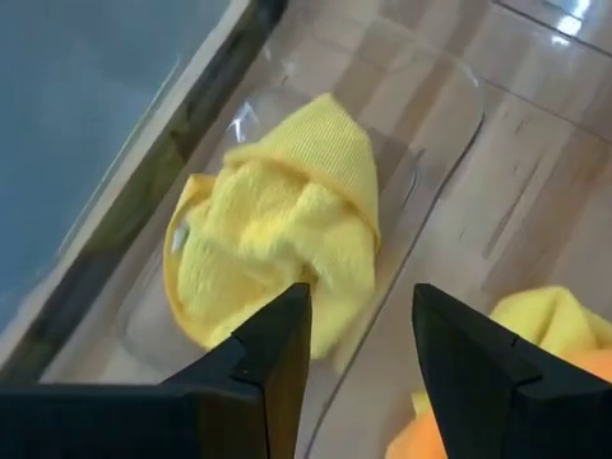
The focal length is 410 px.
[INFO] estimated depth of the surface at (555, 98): 30 cm
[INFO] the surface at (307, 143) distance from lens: 24 cm
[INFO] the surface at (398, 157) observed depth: 30 cm
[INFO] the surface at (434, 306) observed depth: 9 cm
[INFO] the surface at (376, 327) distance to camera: 28 cm
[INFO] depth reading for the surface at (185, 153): 31 cm
